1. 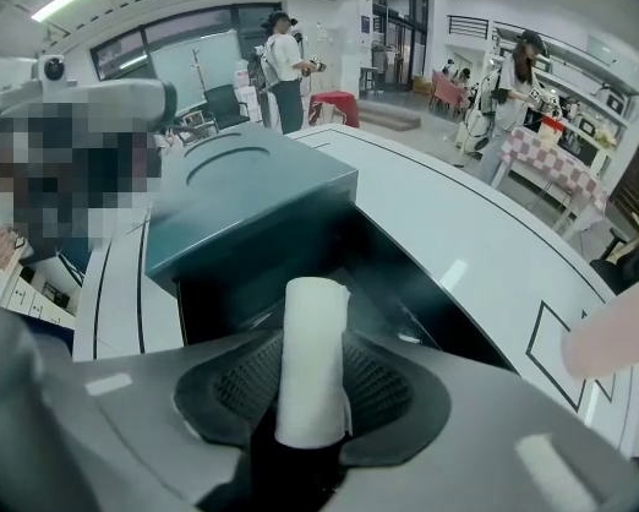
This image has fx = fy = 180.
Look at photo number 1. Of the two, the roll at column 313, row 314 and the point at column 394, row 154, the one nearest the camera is the roll at column 313, row 314.
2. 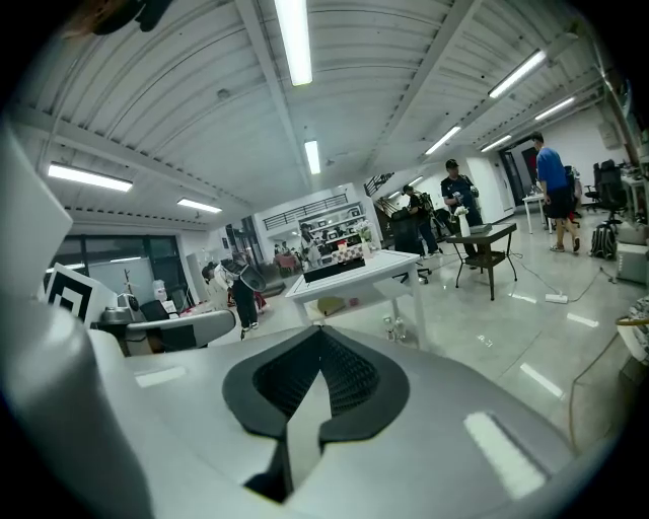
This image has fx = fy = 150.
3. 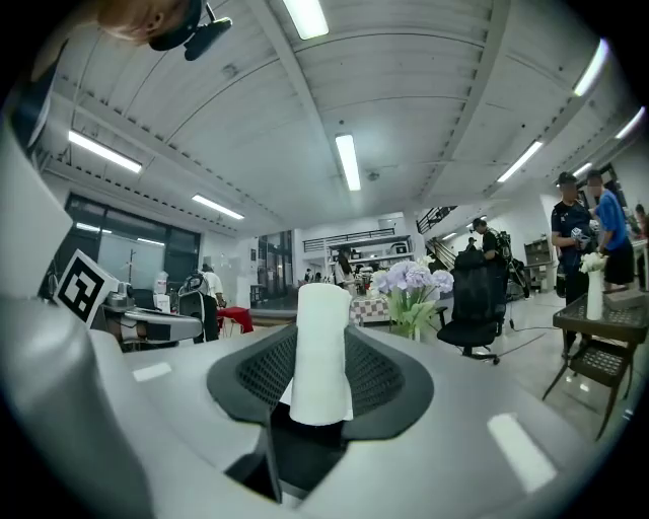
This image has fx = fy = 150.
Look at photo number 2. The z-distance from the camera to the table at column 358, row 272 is 86.2 centimetres.
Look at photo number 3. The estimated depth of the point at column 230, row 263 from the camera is 418.8 centimetres.
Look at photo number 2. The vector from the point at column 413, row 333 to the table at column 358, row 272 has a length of 97.5 centimetres.
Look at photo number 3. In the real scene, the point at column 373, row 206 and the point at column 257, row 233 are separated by 353.2 centimetres, point to point.
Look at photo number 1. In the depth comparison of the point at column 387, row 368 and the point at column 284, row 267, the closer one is the point at column 387, row 368.
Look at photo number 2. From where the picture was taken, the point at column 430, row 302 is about 155.5 centimetres away.
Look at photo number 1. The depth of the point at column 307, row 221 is 12.6 centimetres.
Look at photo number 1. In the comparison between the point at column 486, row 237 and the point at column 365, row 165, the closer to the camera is the point at column 486, row 237.
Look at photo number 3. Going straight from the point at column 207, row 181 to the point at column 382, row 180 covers 322.8 centimetres.
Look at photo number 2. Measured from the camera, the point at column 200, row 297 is 365.8 centimetres away.
